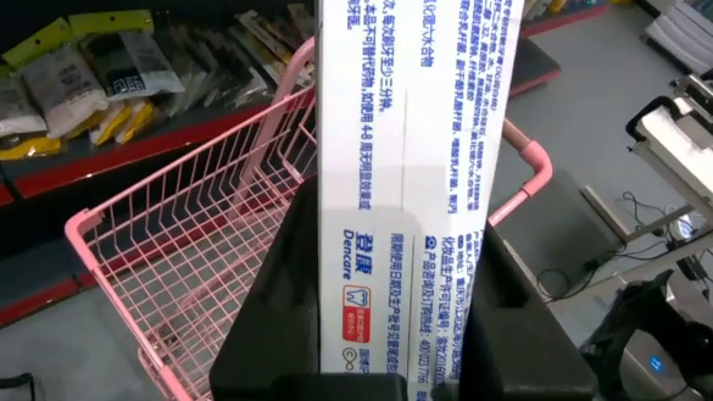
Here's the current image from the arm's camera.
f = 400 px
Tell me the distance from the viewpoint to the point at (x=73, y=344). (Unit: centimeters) Around 102.7 centimeters
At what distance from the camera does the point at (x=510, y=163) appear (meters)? Around 1.973 meters
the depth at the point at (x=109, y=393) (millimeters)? Around 1008 millimeters
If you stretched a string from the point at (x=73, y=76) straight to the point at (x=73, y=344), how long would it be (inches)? Around 27.6 inches
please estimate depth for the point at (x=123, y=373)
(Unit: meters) Around 1.038 meters
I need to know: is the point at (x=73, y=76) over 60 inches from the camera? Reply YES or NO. NO
